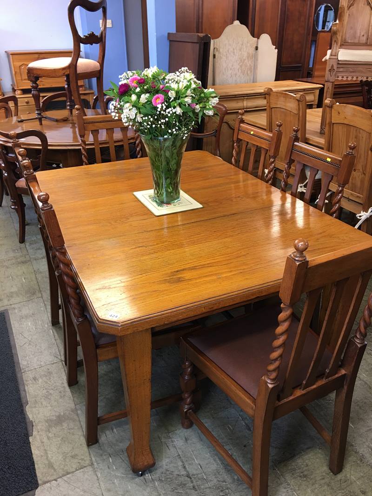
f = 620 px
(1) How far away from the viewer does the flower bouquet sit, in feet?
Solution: 7.6 ft
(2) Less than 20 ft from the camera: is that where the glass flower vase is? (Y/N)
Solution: Y
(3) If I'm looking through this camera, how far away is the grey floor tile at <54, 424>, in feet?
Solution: 8.1 ft
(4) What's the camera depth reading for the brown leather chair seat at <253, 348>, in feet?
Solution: 7.1 ft
